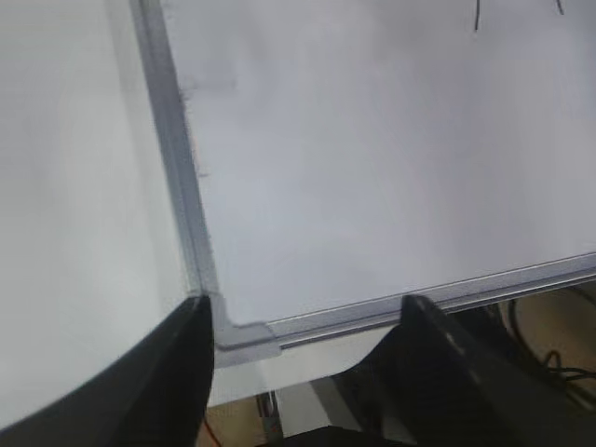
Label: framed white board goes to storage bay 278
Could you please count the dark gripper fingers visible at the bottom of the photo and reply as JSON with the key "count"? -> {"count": 2}
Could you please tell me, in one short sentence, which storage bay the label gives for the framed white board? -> The label gives storage bay 278.
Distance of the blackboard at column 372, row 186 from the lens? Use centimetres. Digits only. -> 28.8
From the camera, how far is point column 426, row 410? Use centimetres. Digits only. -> 9.9
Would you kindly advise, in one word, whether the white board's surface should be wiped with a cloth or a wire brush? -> Cloth
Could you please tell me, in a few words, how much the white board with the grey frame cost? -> Can't tell from the photo.
